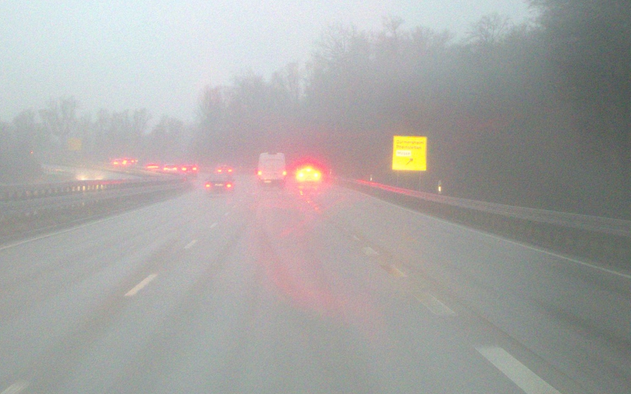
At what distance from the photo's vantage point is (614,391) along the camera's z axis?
414 inches

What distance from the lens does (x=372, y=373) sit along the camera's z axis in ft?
37.8

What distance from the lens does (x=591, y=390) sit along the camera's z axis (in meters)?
10.6

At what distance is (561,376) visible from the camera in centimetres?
1147

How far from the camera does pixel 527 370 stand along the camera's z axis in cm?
1186

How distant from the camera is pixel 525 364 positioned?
1212 centimetres

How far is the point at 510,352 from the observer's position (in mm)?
12784

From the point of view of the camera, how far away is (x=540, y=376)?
11.3 m

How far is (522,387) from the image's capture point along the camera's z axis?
35.4 ft
